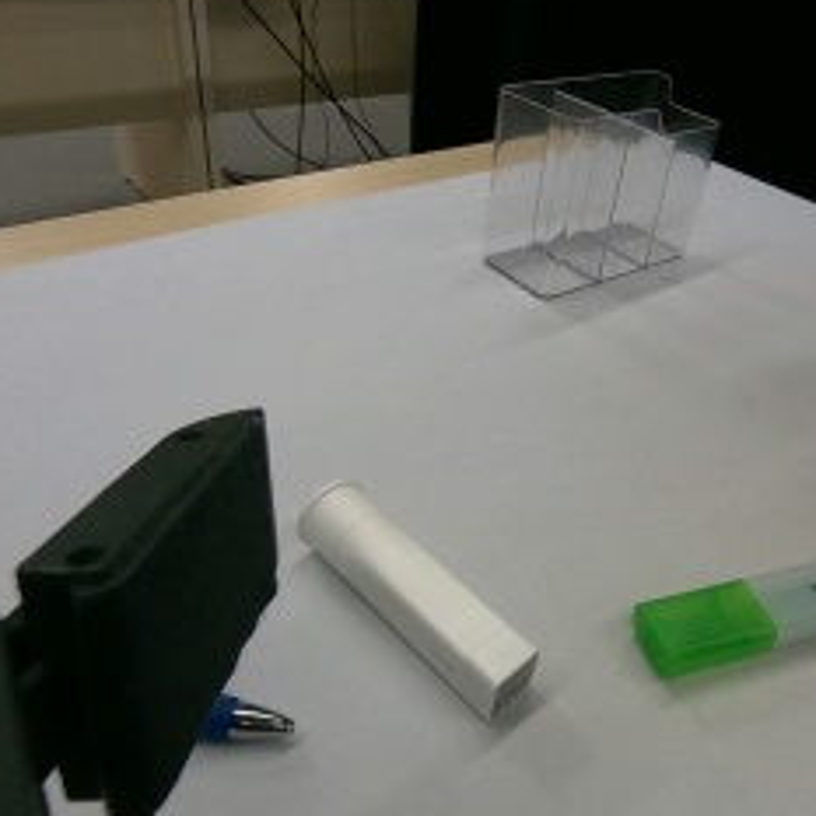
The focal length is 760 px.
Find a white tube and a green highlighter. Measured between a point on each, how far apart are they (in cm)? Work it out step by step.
White tube: pixel (418, 597), depth ≈ 22.7 cm
Green highlighter: pixel (744, 614), depth ≈ 24.3 cm
Difference in the image plane ≈ 10.3 cm
Depth difference = 24.3 - 22.7 = 1.6 cm
Straight-line distance = sqrt(difference in the image plane^2 + depth difference^2) = sqrt(10.3^2 + 1.6^2) = 10.4 cm
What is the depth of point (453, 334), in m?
0.388
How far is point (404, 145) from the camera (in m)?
2.029
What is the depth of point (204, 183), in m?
1.720
